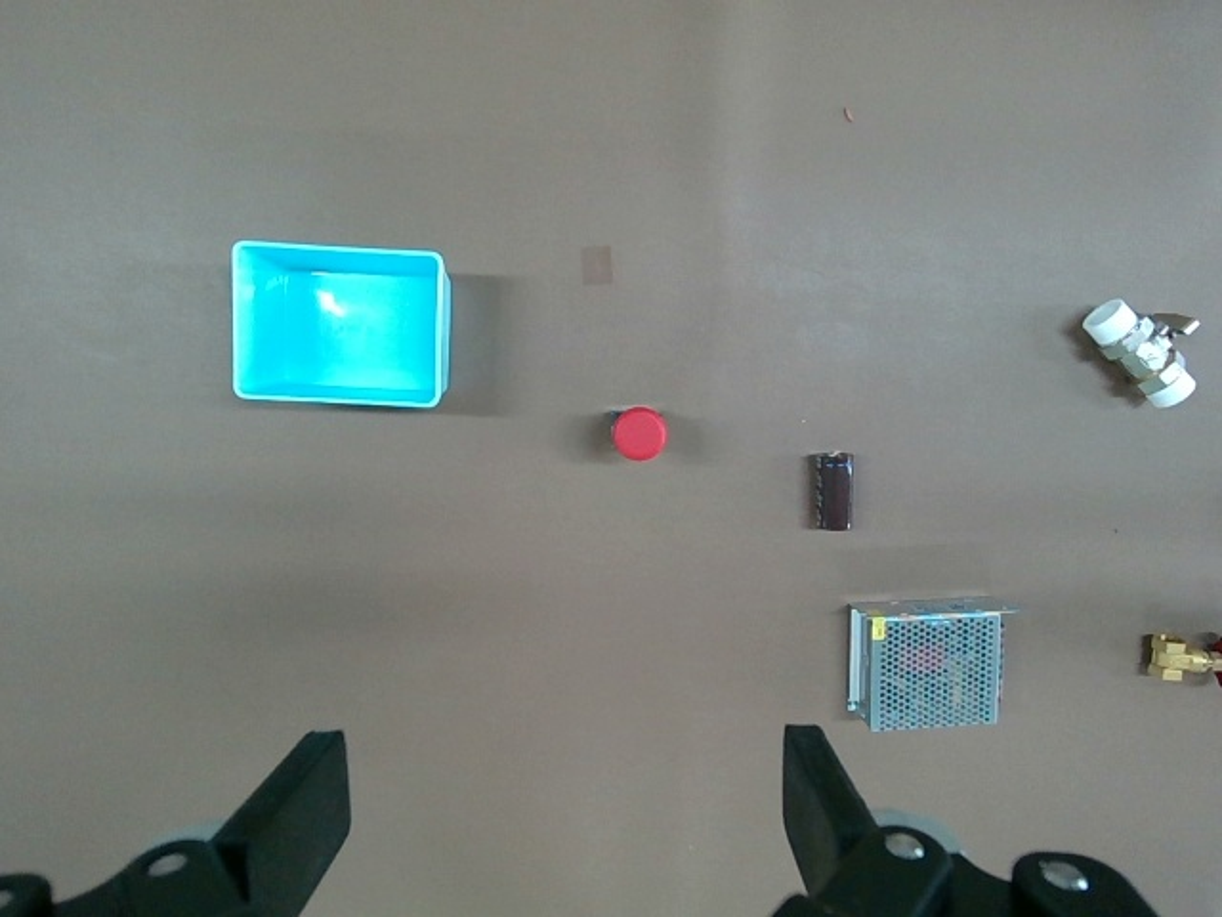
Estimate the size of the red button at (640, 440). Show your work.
Real span ≈ 3.8 cm
Opposite edges: (640, 407), (640, 461)
Span in the image = 461 - 407 = 54 px
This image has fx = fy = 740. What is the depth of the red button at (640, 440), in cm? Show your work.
Depth = focal length · real span / span in the image = 740 · 3.8 / 54 = 52.1 cm
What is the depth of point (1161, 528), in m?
0.636
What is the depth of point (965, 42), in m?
0.578
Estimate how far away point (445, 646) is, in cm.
61.9
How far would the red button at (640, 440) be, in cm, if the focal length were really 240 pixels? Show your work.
Depth = focal length · real span / span in the image = 240 · 3.8 / 54 = 16.9 cm
